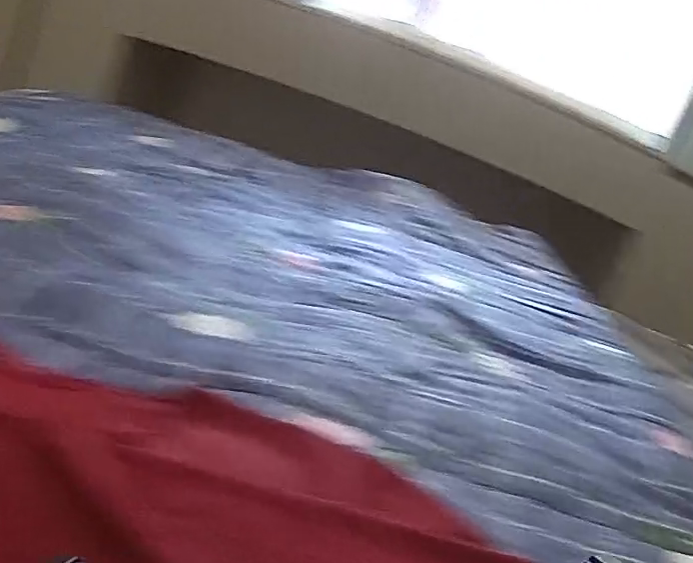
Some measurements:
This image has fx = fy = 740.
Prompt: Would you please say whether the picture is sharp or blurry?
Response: The picture is blurry, with streaks that suggest the camera was moving.

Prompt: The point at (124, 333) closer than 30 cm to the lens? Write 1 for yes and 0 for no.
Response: 0

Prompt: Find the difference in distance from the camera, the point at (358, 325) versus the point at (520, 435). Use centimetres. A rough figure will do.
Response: 10 cm

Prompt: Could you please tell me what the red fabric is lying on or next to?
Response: The red fabric is next to the blue-grey patterned bedding, partly overlapping it.

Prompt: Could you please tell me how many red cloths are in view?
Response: One

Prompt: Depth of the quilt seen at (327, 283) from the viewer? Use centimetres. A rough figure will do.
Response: 69 cm

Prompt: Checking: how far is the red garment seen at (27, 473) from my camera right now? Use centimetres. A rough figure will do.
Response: 26 cm

